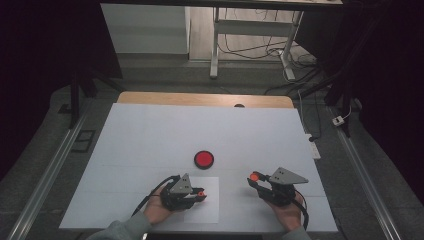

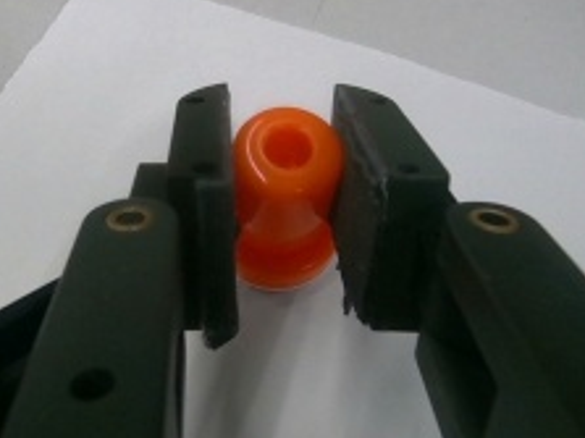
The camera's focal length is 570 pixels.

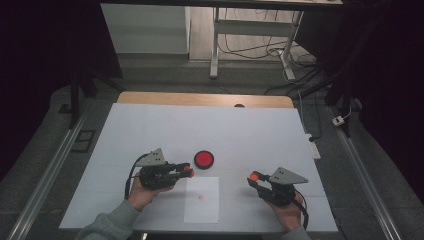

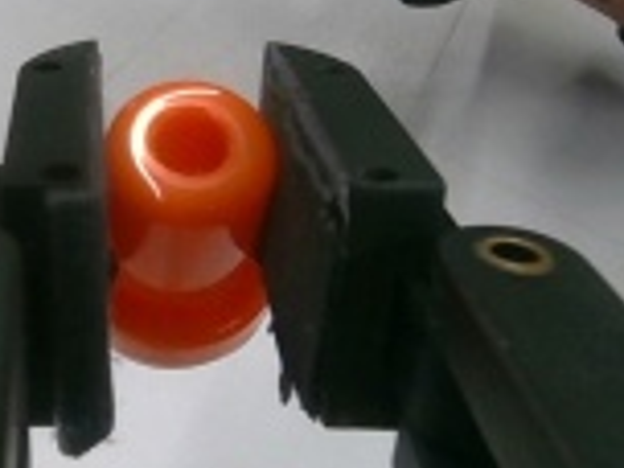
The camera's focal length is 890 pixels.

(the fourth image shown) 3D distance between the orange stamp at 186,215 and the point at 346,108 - 0.020 m
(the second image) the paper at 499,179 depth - 0.131 m
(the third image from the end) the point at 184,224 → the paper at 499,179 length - 0.081 m
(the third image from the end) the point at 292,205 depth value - 0.097 m
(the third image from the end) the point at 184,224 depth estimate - 0.078 m
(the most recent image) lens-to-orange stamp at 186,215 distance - 0.096 m
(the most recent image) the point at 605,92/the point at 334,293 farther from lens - The point at 605,92
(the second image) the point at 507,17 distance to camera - 0.155 m
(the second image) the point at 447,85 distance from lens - 0.142 m
